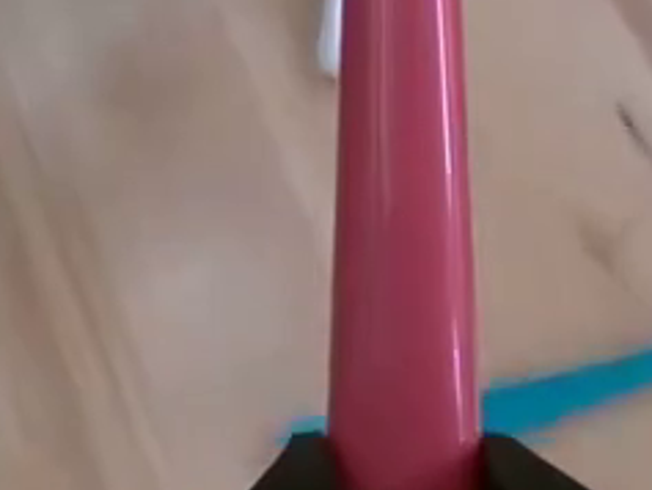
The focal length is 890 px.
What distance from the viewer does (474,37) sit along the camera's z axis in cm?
21.4

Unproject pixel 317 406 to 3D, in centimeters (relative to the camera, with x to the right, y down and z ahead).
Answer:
(-0.2, 3.3, 18.3)

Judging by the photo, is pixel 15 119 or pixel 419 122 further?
pixel 15 119

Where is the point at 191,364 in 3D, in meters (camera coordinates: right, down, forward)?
(-0.029, 0.026, 0.190)

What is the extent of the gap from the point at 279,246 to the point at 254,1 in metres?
0.068

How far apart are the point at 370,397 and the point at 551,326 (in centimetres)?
9.6

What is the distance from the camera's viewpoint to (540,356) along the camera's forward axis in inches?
7.11

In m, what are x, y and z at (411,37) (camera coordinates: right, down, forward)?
(0.010, -0.023, 0.103)

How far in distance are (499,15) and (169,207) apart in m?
0.090

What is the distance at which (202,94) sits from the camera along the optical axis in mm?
218

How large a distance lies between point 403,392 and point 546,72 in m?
0.131

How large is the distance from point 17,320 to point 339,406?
0.410 feet

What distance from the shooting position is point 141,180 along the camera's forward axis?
0.211m

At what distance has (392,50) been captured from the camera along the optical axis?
10.3 cm

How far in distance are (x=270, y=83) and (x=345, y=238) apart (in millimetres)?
122

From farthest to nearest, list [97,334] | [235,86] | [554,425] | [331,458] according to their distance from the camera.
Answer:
[235,86]
[97,334]
[554,425]
[331,458]

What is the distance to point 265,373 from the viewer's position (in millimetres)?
187

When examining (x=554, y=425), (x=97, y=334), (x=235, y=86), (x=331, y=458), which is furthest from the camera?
(x=235, y=86)

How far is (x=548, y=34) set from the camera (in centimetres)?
21.1

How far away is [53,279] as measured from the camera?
20.3cm

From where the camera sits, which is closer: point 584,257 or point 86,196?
point 584,257

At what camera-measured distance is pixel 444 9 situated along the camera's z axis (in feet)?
0.343

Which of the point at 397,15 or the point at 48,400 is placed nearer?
the point at 397,15
